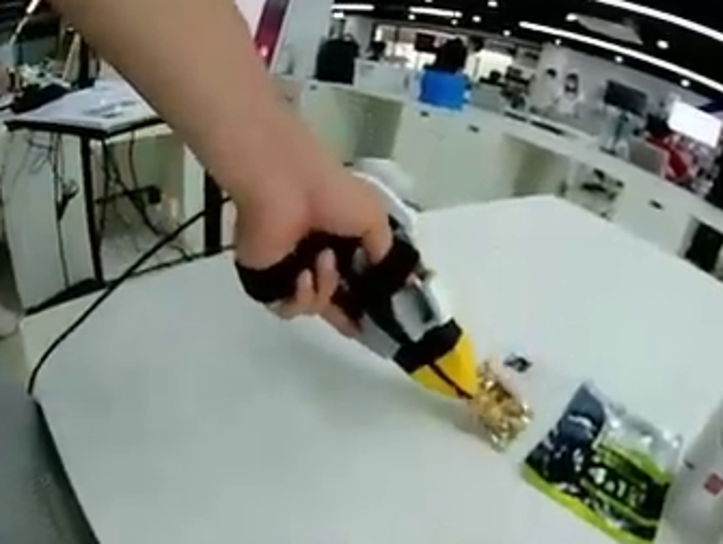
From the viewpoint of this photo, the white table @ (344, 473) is 0.273 m away.
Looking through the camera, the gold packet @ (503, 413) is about 0.318 m away.
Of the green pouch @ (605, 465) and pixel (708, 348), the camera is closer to the green pouch @ (605, 465).
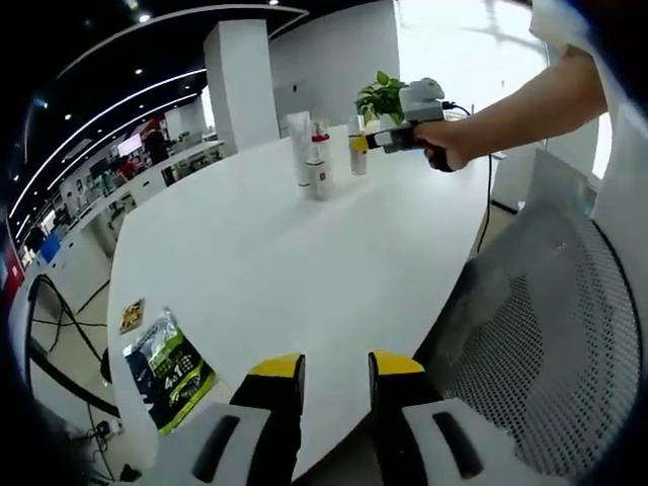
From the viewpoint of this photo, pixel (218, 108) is 2.079 m away.
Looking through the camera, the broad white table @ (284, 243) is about 0.333 m away.
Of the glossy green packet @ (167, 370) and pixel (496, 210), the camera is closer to the glossy green packet @ (167, 370).
